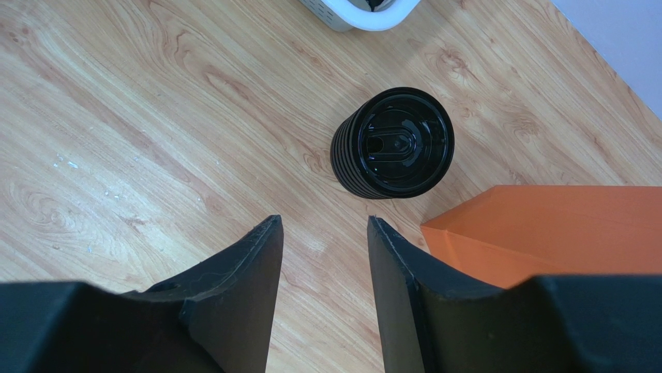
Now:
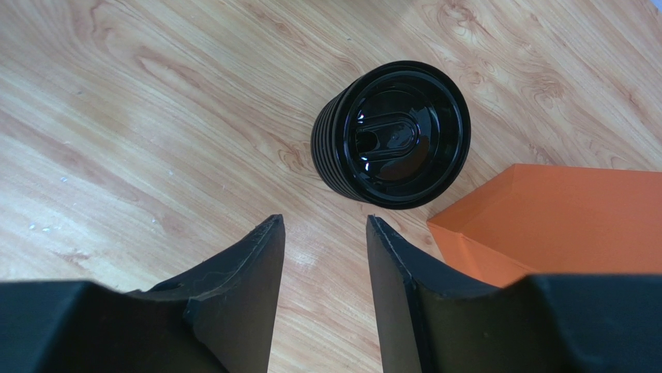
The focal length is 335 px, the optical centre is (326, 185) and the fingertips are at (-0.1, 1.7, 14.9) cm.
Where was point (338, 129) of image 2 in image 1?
[354, 134]
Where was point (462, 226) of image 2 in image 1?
[448, 224]
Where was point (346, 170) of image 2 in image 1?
[358, 166]
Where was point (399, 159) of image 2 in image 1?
[399, 162]
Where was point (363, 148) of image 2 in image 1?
[372, 150]
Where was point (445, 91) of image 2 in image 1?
[435, 112]
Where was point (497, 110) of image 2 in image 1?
[482, 140]
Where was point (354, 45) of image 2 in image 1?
[370, 79]
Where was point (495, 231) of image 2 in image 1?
[472, 226]
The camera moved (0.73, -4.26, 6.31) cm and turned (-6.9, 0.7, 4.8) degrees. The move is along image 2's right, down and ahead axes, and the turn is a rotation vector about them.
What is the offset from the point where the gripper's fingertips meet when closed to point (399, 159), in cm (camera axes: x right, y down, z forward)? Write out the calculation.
In image 1: (399, 162)
Lens distortion: small
Corrected for the turn = (399, 162) rotated by (6.9, -0.7, -4.8) degrees = (392, 115)
Disparity in y = 115 - 159 = -44 px
Pixels from centre = 115 - 185 = -70 px
Depth = (focal length × move down - pixels from centre × move ahead) / disparity = (335 × (-4.26) - (-70) × 6.31) / (-44) = (-1427.1 - (-441.7)) / (-44) = -985.4 / (-44) = 22.4 cm
Right of the camera = (x - centre x) × depth / focal length = (399 - 326) × 22.4 / 335 = 4.9 cm
Down from the camera = (y - centre y) × depth / focal length = (159 - 185) × 22.4 / 335 = -1.7 cm
Offset = (right, down, depth) - fingertips = (4.9, -1.7, 22.4) - (-0.1, 1.7, 14.9) = (5.0, -3.4, 7.5) cm
Between the fingers? no
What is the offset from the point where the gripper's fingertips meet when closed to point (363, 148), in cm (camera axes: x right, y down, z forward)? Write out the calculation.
In image 1: (372, 150)
Lens distortion: small
Corrected for the turn = (372, 150) rotated by (6.9, -0.7, -4.8) degrees = (364, 105)
Disparity in y = 105 - 148 = -43 px
Pixels from centre = 105 - 185 = -80 px
Depth = (focal length × move down - pixels from centre × move ahead) / disparity = (335 × (-4.26) - (-80) × 6.31) / (-43) = (-1427.1 - (-504.8)) / (-43) = -922.3 / (-43) = 21.4 cm
Right of the camera = (x - centre x) × depth / focal length = (363 - 326) × 21.4 / 335 = 2.4 cm
Down from the camera = (y - centre y) × depth / focal length = (148 - 185) × 21.4 / 335 = -2.4 cm
Offset = (right, down, depth) - fingertips = (2.4, -2.4, 21.4) - (-0.1, 1.7, 14.9) = (2.5, -4.1, 6.5) cm
Between the fingers? no
